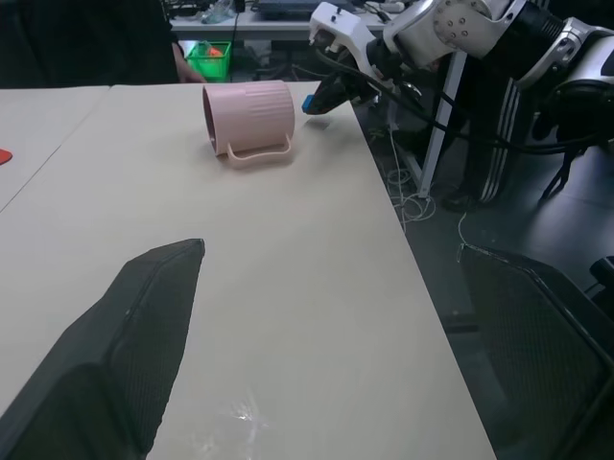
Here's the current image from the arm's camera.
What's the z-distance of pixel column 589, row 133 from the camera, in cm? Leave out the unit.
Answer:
33.9
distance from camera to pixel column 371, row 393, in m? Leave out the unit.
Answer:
0.230
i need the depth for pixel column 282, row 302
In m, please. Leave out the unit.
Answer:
0.283
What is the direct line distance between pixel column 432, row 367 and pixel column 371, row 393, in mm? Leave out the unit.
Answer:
45
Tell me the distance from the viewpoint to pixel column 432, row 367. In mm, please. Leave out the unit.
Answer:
244
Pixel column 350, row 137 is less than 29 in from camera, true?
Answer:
yes
